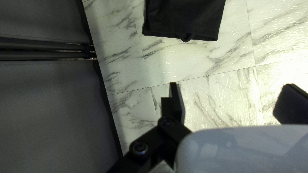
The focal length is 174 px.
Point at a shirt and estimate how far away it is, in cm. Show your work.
Location: (183, 19)
Opposite edges: (144, 20), (220, 20)
Size in the image = 220 - 144 = 76 px
Physical size ≈ 21.6 cm
Depth = focal length × physical size / size in the image = 174 × 21.6 / 76 = 49.5 cm
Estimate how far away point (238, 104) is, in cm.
50.3
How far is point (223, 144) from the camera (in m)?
0.070
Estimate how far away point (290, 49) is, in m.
0.449
